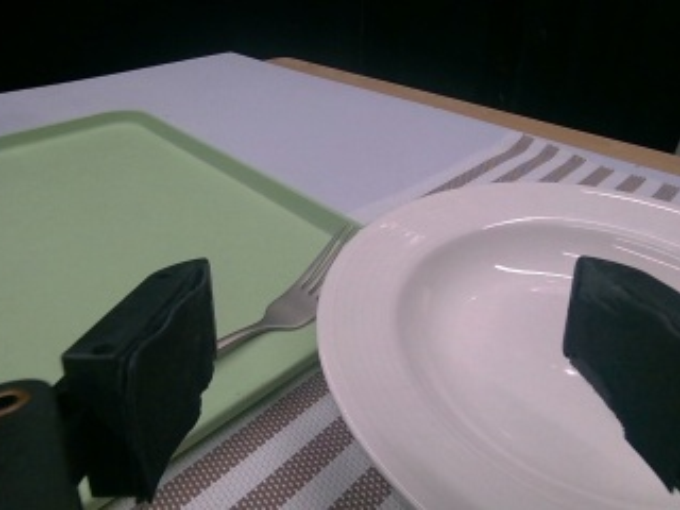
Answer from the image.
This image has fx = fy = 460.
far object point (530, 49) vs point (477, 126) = point (530, 49)
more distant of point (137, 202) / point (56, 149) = point (56, 149)
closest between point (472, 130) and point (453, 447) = point (453, 447)
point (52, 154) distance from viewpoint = 40 cm
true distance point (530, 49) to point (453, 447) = 174 cm
